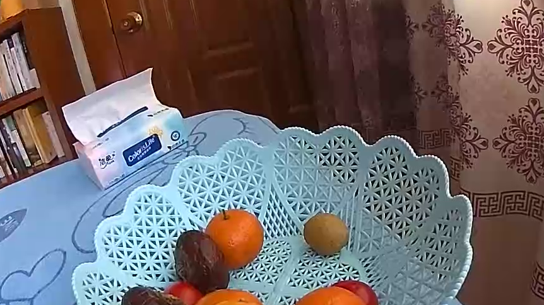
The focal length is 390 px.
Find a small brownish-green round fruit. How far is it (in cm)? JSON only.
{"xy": [324, 231], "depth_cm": 23.7}
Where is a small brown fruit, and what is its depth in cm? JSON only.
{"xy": [198, 256], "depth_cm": 21.7}
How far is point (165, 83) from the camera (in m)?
1.271
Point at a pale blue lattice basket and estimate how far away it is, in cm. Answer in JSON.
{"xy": [409, 245], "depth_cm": 21.4}
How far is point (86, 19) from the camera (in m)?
1.110
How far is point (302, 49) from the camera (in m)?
1.259
